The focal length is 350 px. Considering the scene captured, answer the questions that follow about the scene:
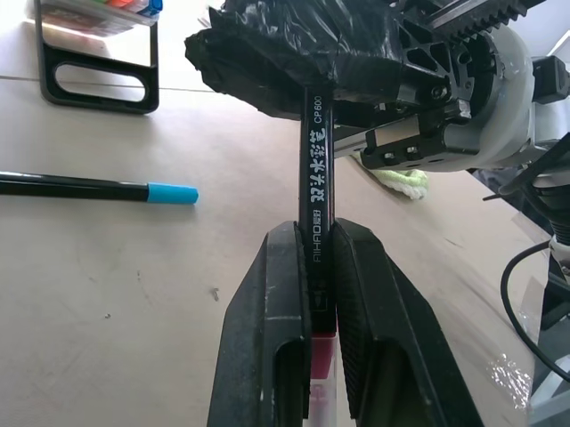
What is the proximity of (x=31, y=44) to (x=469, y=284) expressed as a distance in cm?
43.7

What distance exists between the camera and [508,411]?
0.235m

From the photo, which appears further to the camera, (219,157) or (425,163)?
(219,157)

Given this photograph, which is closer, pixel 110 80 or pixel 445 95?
pixel 445 95

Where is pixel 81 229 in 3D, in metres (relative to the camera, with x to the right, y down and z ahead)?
(-0.104, 0.008, 0.179)

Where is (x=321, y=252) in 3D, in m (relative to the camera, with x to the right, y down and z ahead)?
(0.009, 0.010, 0.089)

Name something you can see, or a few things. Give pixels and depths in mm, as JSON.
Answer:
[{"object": "blue pen", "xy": [98, 188], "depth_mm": 198}]

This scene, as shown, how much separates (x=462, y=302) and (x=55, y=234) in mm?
309

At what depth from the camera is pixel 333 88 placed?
98 millimetres

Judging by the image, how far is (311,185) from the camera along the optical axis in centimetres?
9.5

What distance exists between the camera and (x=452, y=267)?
13.60 inches

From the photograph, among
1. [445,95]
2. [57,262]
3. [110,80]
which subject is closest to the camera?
[445,95]

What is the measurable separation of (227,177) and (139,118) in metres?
0.085

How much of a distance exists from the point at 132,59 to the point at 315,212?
0.262 meters

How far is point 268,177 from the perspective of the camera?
302 mm

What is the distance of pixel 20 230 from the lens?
16.3 centimetres

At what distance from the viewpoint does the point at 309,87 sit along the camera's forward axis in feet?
0.325

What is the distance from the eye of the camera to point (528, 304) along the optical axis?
0.361m
